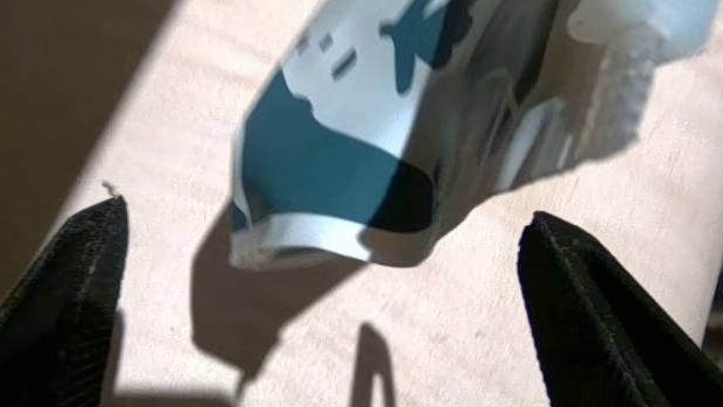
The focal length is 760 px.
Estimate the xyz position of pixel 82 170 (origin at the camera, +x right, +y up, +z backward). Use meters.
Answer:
(-0.082, 0.010, -0.216)

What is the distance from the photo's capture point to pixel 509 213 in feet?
0.820

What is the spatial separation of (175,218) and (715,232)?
0.183 m

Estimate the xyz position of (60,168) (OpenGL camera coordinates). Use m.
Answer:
(-0.088, 0.010, -0.214)

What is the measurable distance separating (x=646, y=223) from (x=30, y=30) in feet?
0.682

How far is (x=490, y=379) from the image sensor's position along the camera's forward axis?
0.232 metres

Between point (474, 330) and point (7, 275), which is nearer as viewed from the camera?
point (7, 275)

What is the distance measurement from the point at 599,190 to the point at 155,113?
0.482 feet

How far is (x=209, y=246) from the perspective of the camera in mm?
220

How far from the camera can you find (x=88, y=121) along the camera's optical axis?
8.72 inches

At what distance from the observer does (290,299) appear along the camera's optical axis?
222 mm

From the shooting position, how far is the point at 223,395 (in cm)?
20.7

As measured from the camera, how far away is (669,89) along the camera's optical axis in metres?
0.283

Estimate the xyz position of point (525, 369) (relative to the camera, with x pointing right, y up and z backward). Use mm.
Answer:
(49, -51, -237)

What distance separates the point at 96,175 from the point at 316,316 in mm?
77

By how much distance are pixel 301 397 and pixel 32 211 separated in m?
0.094

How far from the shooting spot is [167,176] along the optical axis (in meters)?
0.223

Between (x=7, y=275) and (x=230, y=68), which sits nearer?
(x=7, y=275)

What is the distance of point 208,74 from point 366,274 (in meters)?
0.080

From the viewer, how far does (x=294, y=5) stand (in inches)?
9.99
